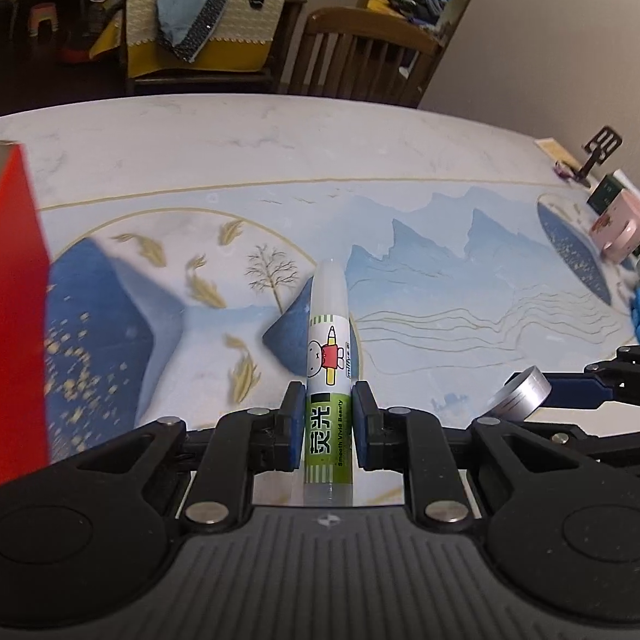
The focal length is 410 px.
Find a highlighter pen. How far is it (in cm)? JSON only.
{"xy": [330, 377], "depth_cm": 15.0}
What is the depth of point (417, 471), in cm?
7.4
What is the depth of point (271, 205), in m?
0.368
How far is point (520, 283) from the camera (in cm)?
41.6
